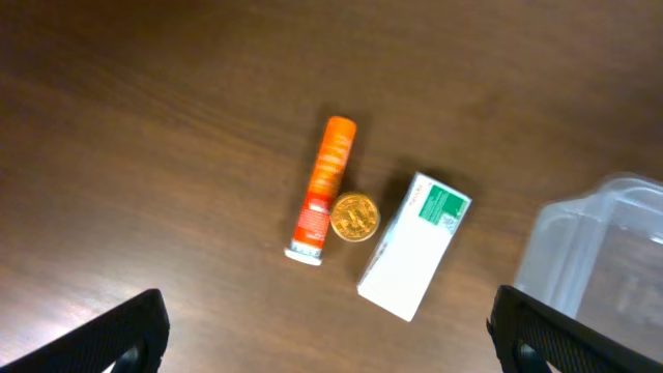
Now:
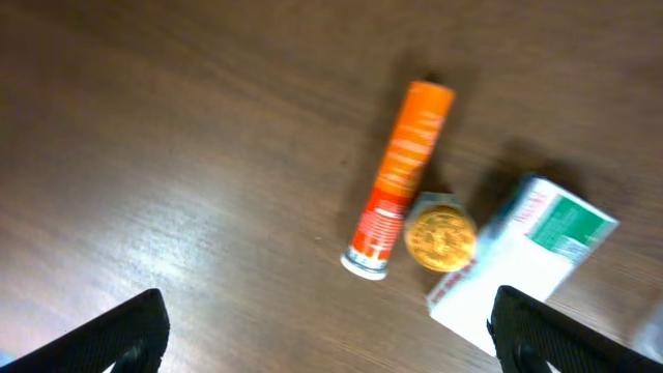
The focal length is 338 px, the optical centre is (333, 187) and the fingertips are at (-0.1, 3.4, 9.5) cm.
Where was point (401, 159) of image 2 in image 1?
[325, 168]
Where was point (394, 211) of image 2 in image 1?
[322, 207]
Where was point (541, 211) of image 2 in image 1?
[421, 197]
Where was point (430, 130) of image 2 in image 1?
[343, 147]
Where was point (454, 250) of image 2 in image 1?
[364, 222]
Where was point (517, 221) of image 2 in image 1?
[408, 205]
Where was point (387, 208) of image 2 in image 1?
[317, 205]
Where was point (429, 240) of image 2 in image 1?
[346, 217]
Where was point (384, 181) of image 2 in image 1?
[314, 186]
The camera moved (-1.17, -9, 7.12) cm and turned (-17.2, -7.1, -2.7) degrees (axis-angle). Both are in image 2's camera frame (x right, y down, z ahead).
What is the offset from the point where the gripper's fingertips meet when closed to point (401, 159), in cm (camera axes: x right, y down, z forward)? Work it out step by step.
Same point in image 1: (325, 168)
Lens distortion: small
With the camera's turn undone = (325, 168) rotated by (17.2, 7.1, 2.7) degrees = (372, 61)
Shift in y = 61 - 159 = -98 px
Pixels from centre = 61 - 187 = -126 px
Depth = (focal length * move down - pixels from centre * move ahead) / shift = (338 * (-9) - (-126) * 7.12) / (-98) = (-3042 - (-897.12)) / (-98) = -2144.88 / (-98) = 21.9 cm
Right of the camera = (x - centre x) * depth / focal length = (401 - 333) * 21.9 / 338 = 4.4 cm
Down from the camera = (y - centre y) * depth / focal length = (159 - 187) * 21.9 / 338 = -1.8 cm
From the fingertips = (right, down, depth) - fingertips = (4.4, -1.8, 21.9) - (-0.1, 3.4, 9.5) = (4.5, -5.2, 12.4) cm
If I closed now, would that point be between the fingertips? no
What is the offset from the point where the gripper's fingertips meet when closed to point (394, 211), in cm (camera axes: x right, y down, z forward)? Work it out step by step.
Same point in image 1: (322, 207)
Lens distortion: small
With the camera's turn undone = (322, 207) rotated by (17.2, 7.1, 2.7) degrees = (366, 104)
Shift in y = 104 - 211 = -107 px
Pixels from centre = 104 - 187 = -83 px
Depth = (focal length * move down - pixels from centre * move ahead) / shift = (338 * (-9) - (-83) * 7.12) / (-107) = (-3042 - (-590.96)) / (-107) = -2451.04 / (-107) = 22.9 cm
Right of the camera = (x - centre x) * depth / focal length = (394 - 333) * 22.9 / 338 = 4.1 cm
Down from the camera = (y - centre y) * depth / focal length = (211 - 187) * 22.9 / 338 = 1.6 cm
From the fingertips = (right, down, depth) - fingertips = (4.1, 1.6, 22.9) - (-0.1, 3.4, 9.5) = (4.2, -1.8, 13.4) cm
If I closed now, would that point be between the fingertips? no
